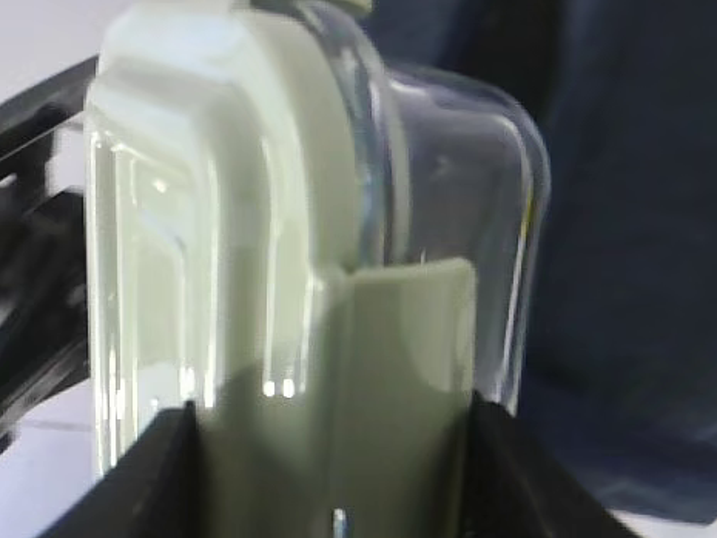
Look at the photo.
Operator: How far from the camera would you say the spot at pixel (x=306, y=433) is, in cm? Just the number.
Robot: 9.6
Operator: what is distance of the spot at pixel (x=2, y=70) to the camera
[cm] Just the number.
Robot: 104.4
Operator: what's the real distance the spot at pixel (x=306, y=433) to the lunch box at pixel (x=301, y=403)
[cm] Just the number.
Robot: 0.4
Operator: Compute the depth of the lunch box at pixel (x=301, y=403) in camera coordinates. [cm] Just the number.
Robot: 9.6
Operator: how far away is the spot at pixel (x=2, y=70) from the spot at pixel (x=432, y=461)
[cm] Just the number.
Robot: 110.9
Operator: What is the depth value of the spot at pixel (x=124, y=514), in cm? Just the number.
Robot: 8.1
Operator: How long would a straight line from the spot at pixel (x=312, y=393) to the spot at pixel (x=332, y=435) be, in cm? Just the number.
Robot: 0.6
